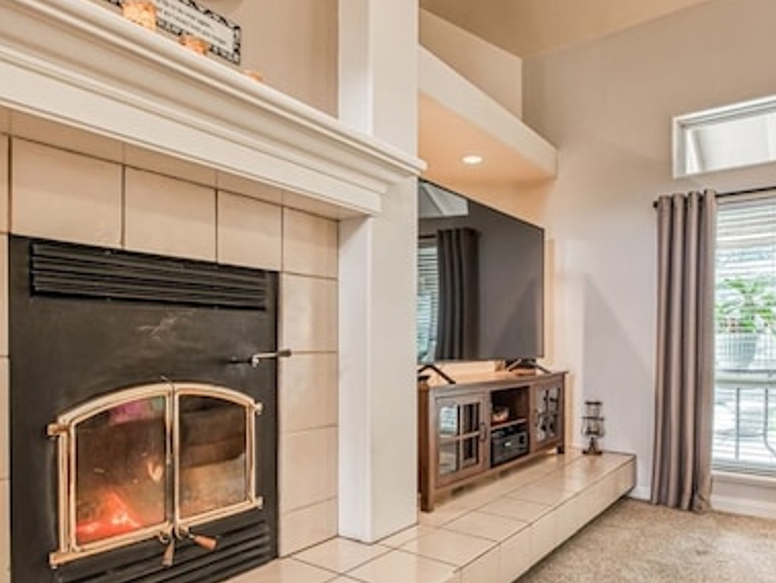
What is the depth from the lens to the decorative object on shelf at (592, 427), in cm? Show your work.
Opposite edges: (593, 399), (593, 454)
Real size across the line of sight ≈ 36.4 cm
Size in pixels = 454 - 399 = 55 px
Focal length ≈ 570 px
Depth = focal length * real size / size in pixels = 570 * 36.4 / 55 = 377.2 cm
